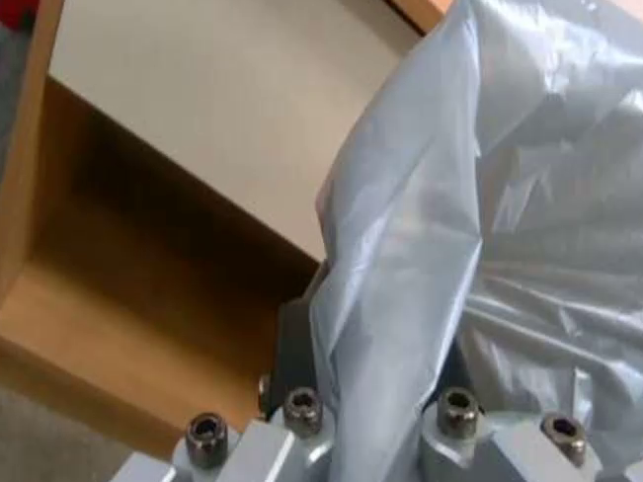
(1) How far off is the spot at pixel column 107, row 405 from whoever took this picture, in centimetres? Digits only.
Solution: 46
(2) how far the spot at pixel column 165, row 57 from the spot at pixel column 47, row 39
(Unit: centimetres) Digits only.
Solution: 7
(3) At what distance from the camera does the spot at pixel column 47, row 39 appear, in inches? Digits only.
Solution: 12
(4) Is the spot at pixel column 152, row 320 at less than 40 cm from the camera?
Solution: Nope.
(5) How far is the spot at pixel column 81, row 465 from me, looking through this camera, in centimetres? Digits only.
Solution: 46
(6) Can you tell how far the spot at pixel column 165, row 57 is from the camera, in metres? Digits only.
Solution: 0.30
